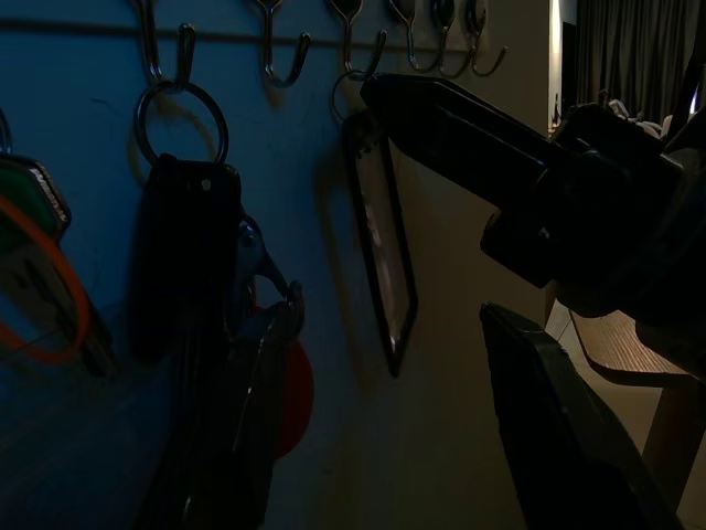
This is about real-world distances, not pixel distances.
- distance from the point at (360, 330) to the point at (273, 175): 8.3 centimeters
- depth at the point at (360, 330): 19.5 centimeters
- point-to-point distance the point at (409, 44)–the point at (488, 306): 13.8 centimeters
